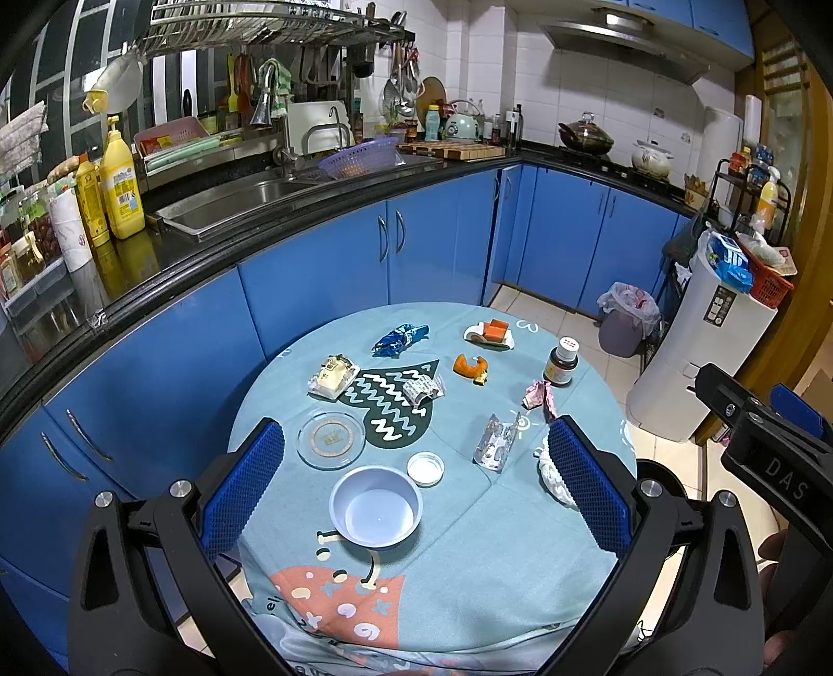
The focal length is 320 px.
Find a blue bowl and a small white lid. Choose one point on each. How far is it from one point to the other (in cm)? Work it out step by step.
Blue bowl: pixel (375, 504), depth ≈ 29.7 cm
Small white lid: pixel (424, 468), depth ≈ 34.5 cm
Difference across the image ≈ 5.7 cm
Depth difference = 34.5 - 29.7 = 4.8 cm
Straight-line distance = sqrt(difference across the image^2 + depth difference^2) = sqrt(5.7^2 + 4.8^2) = 7.5 cm
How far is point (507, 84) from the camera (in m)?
1.438
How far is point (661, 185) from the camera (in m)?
1.192
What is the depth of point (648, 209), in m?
1.127
